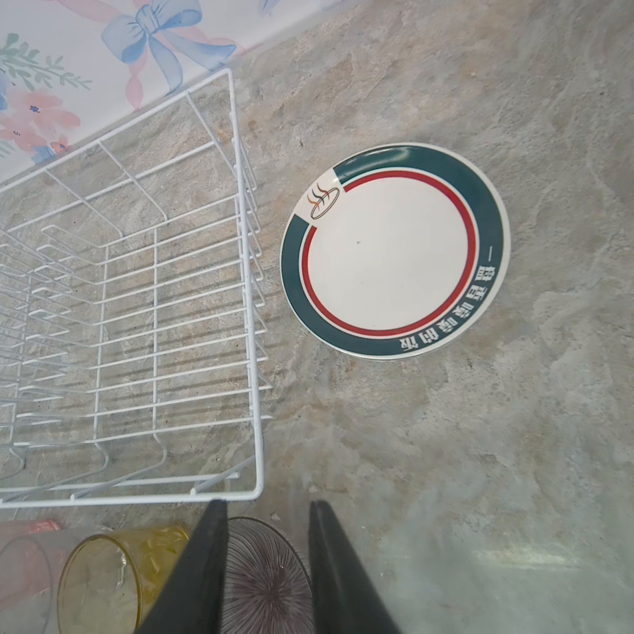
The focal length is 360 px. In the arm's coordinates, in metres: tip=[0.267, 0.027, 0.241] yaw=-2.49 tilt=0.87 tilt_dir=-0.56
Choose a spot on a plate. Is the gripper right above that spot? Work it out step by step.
Plate: at (394, 252)
Going straight down, the gripper lands at: (371, 467)
Error right in the image ≈ 0.040 m
Error up in the image ≈ 0.164 m
Image right, in the arm's axes = (cos(yaw), sin(yaw)) = (cos(-2.49), sin(-2.49)) = (-0.795, -0.606)
Image up, in the arm's axes = (-sin(yaw), cos(yaw)) = (0.606, -0.795)
Move = error right * image right + error up * image up = 0.040 * (-0.795, -0.606) + 0.164 * (0.606, -0.795) = (0.068, -0.155) m
Target = tip + move = (0.267, 0.027) + (0.068, -0.155) = (0.335, -0.128) m
Distance to move = sqrt(0.068^2 + (-0.155)^2) = 0.169 m
Lined up (within 0.02 m)? 0.169 >= 0.02, so no
